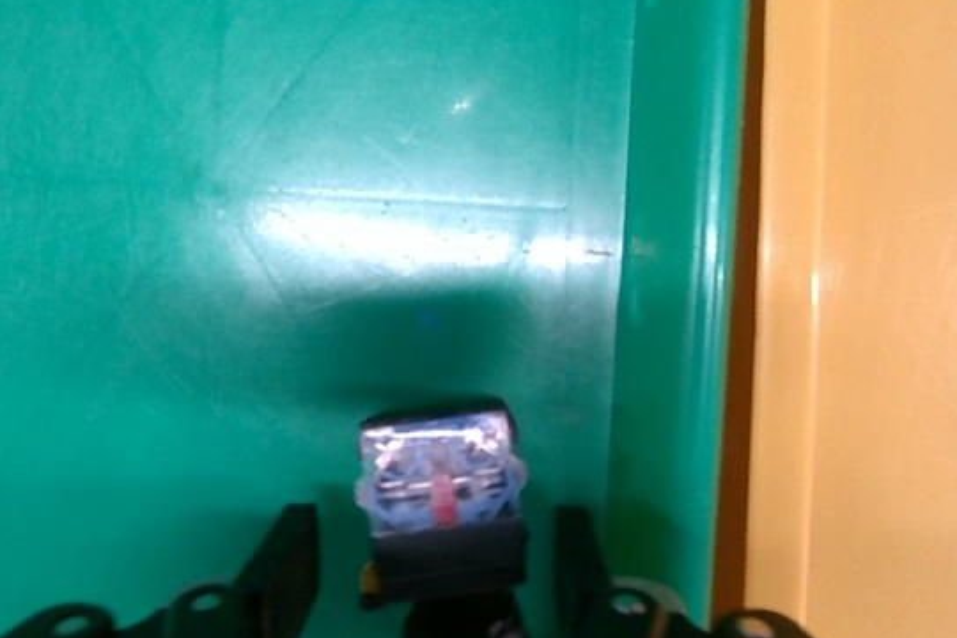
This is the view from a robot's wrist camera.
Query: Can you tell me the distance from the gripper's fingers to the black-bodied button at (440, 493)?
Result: Estimated at 0.022 meters.
